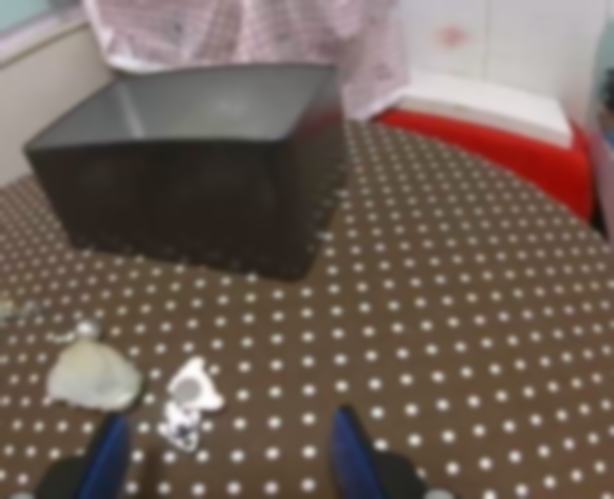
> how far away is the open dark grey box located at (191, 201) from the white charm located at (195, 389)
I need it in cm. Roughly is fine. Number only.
8
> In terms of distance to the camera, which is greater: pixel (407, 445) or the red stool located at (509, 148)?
red stool located at (509, 148)
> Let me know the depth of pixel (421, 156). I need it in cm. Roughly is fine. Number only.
27
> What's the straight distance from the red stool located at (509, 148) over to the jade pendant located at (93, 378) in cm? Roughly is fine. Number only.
121
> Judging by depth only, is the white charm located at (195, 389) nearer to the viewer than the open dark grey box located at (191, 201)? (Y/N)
Y
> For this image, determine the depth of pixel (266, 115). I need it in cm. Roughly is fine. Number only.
16
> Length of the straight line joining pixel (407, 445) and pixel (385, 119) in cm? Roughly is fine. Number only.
119
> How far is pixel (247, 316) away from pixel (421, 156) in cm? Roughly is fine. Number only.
16
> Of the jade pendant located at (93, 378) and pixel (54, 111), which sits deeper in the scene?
pixel (54, 111)
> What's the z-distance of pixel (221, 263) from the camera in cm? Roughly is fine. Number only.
20
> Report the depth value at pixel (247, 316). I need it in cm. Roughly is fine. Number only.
18
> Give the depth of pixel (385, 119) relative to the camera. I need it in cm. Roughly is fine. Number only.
121
